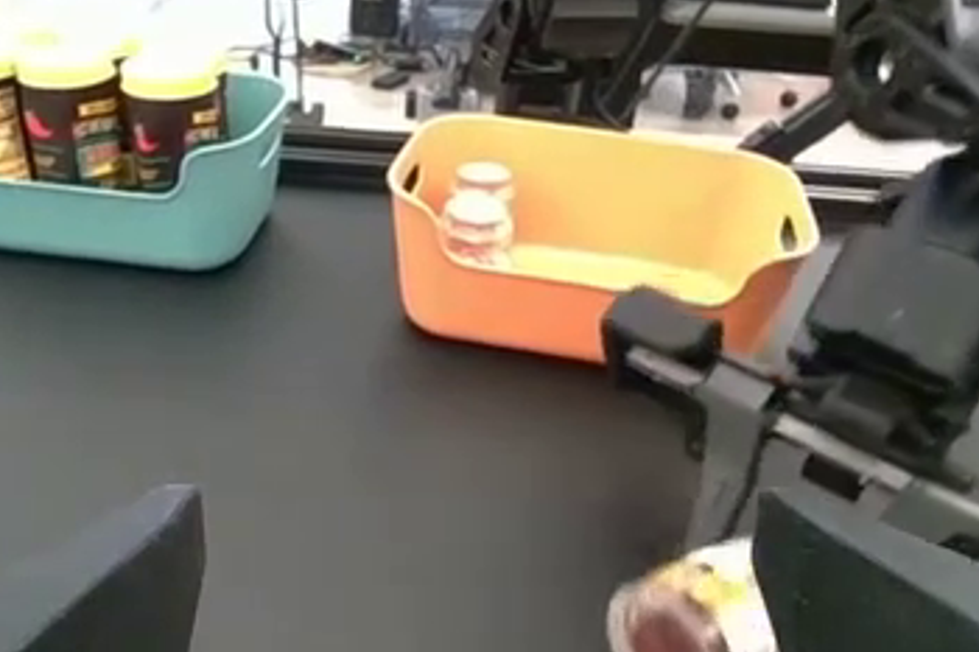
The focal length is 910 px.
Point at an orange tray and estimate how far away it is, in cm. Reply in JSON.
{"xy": [664, 211], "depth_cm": 53.6}
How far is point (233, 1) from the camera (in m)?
3.526
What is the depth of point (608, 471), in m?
0.398
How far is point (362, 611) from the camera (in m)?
0.324
